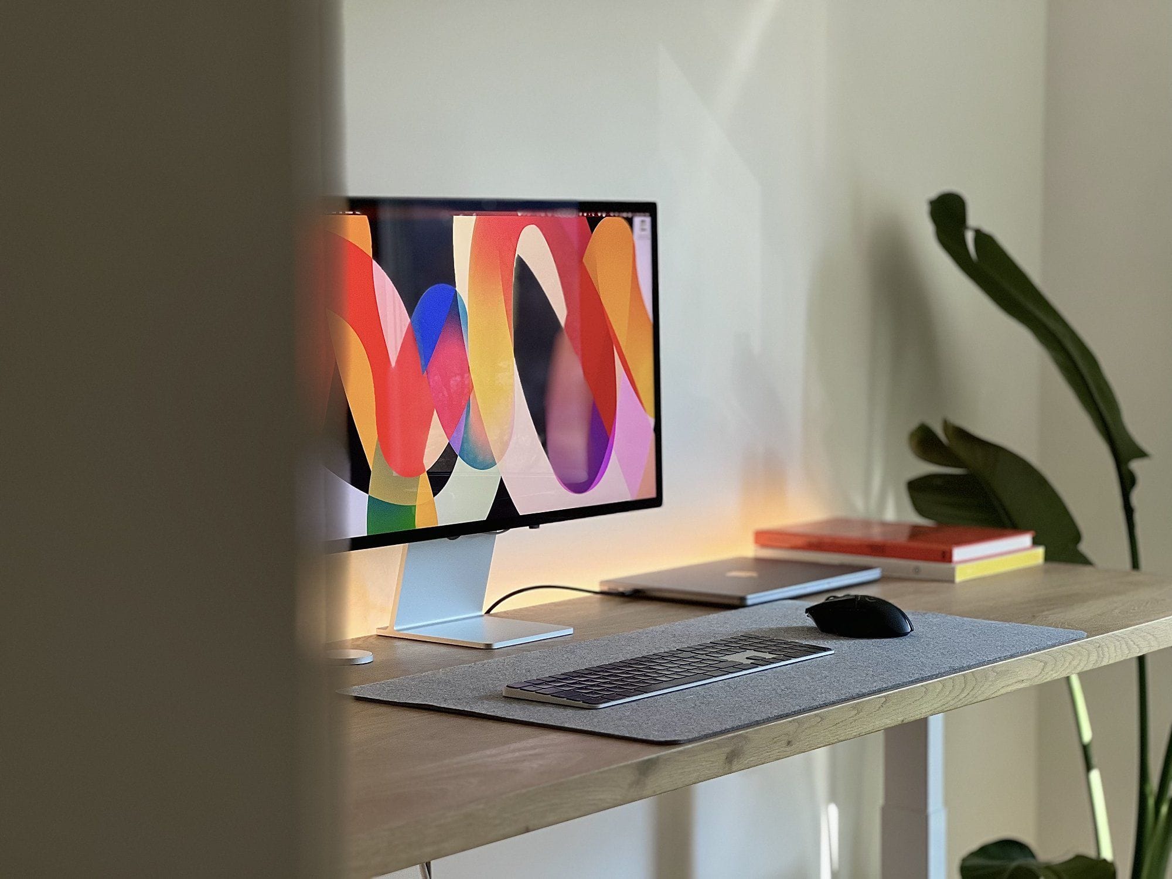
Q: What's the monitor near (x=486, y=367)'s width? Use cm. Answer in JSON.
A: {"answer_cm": 50.0}
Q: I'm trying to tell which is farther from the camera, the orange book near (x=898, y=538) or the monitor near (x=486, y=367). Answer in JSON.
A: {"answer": "orange book"}
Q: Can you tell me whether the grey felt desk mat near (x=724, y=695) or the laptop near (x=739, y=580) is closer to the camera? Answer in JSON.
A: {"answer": "grey felt desk mat"}
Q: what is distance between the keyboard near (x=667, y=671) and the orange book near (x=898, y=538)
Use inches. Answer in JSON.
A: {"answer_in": 29.5}
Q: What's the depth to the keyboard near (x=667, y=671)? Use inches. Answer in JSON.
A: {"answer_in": 82.7}
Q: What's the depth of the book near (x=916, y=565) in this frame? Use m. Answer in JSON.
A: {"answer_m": 2.711}
